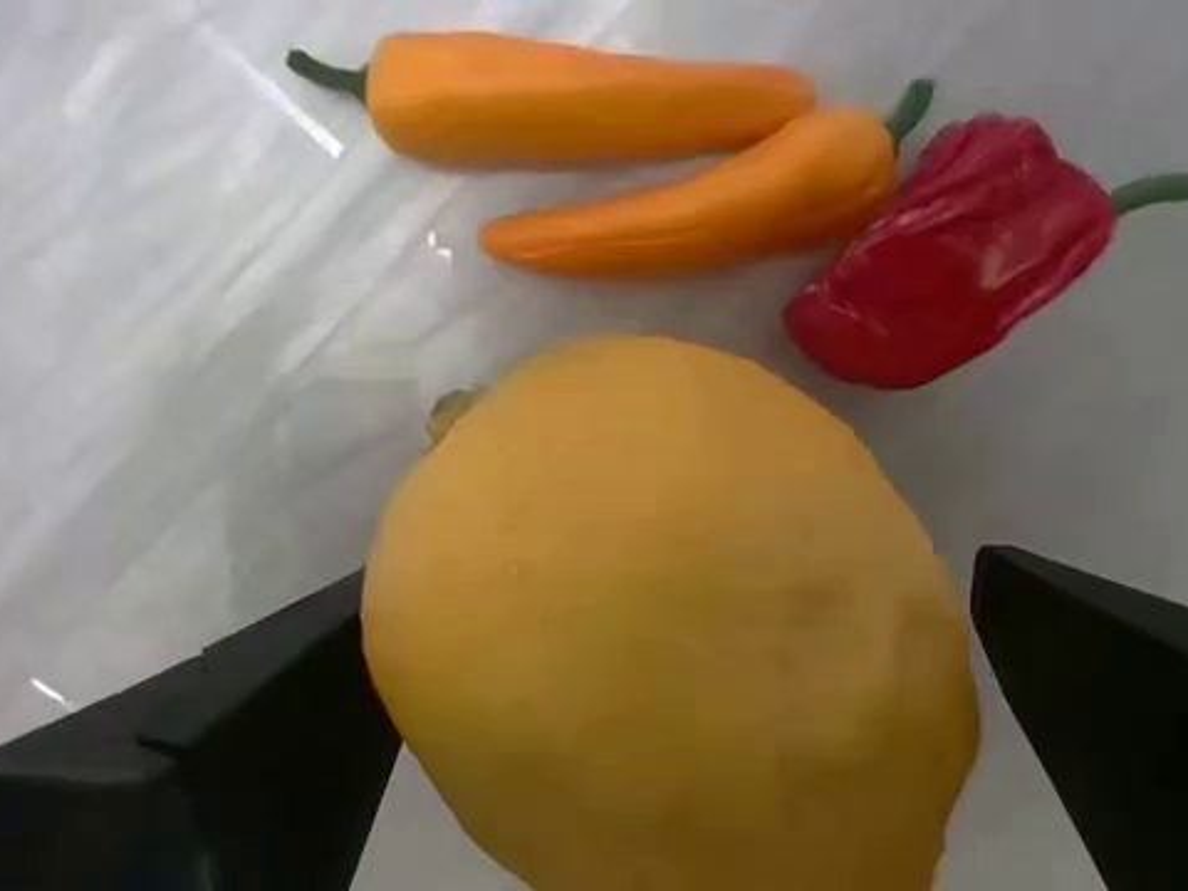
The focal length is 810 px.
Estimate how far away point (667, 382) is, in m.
0.07
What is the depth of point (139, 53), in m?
0.10
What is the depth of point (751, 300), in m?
0.11
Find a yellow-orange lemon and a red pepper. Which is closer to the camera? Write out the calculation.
Yellow-orange lemon: pixel (664, 617), depth ≈ 6.8 cm
Red pepper: pixel (951, 248), depth ≈ 9.0 cm
Depths: 6.8 < 9.0
Closer: yellow-orange lemon
